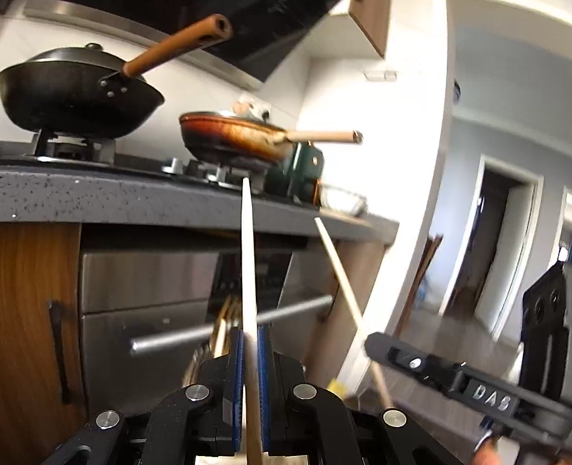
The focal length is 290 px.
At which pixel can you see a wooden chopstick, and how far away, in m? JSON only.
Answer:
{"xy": [248, 255], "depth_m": 0.154}

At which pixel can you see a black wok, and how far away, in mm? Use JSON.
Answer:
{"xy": [78, 95], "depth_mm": 314}

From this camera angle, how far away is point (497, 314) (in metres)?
2.888

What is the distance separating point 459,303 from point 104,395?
4868 mm

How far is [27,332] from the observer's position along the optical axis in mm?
205

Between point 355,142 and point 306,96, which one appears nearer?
point 355,142

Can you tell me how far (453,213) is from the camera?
3151 millimetres

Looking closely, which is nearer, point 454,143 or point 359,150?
point 359,150

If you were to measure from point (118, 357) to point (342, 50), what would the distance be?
139.4cm

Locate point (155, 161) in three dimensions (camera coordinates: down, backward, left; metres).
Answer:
(-0.235, -0.841, 0.406)

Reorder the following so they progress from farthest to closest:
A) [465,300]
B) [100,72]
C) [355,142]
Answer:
1. [465,300]
2. [355,142]
3. [100,72]

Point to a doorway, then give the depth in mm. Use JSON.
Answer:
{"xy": [497, 236], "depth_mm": 3608}

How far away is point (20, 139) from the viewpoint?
487 mm

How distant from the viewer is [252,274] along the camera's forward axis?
0.147 metres

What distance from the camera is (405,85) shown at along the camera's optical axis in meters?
1.029

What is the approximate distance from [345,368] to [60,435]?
1.113m

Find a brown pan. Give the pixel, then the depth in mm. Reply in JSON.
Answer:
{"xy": [233, 135], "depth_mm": 628}

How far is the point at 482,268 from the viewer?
3785 mm

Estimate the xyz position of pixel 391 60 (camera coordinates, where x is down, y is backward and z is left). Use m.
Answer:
(-0.765, -1.059, -0.482)

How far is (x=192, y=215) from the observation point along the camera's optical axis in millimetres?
326

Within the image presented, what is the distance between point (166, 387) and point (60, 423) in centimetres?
19.1

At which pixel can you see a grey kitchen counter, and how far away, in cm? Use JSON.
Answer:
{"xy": [17, 189], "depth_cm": 16.3}
